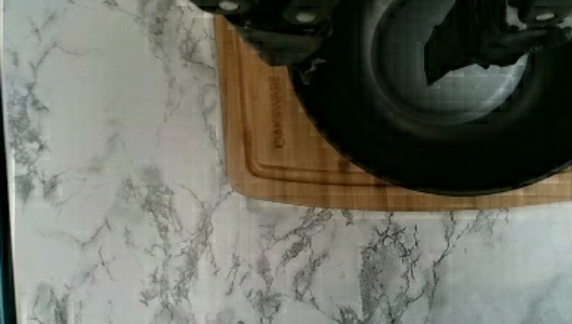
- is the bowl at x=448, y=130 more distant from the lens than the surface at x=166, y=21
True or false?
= False
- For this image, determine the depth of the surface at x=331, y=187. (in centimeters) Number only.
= 29.7
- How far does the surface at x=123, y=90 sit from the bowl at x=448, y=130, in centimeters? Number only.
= 24.5
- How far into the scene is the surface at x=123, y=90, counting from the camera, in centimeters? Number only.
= 36.1
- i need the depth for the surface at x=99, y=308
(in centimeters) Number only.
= 36.9
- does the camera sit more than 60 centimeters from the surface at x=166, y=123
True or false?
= False
